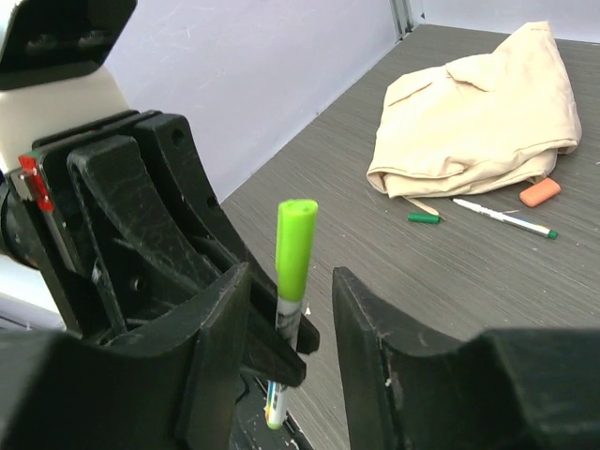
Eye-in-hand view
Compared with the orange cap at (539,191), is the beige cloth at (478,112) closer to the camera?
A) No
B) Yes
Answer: A
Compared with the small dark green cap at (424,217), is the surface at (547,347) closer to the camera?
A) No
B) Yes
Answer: B
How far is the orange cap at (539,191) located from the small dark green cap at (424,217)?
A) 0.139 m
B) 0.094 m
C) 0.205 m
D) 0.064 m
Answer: A
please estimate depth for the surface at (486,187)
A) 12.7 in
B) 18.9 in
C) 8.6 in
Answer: B
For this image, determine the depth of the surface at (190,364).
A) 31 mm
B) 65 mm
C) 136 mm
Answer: B
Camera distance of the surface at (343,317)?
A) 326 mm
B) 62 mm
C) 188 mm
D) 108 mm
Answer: D
